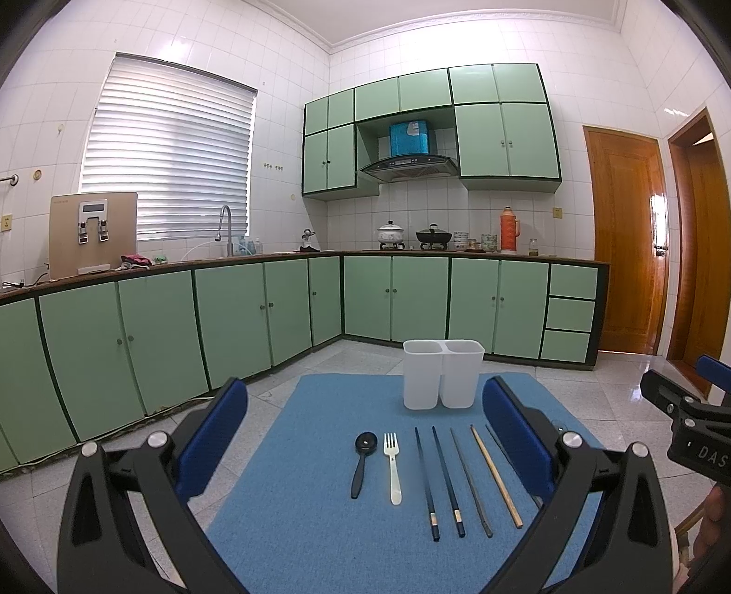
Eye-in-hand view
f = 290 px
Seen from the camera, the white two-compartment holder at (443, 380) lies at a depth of 0.5 m.
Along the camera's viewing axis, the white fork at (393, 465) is 0.4 m out.
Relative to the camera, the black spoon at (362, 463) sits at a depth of 0.4 m.
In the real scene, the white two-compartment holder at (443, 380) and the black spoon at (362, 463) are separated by 0.2 m, point to point.
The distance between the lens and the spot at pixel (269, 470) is 0.3 m.
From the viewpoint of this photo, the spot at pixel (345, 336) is 2.6 m away.
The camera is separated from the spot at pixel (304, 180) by 2.7 m.
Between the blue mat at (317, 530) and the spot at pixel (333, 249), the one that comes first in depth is the blue mat at (317, 530).
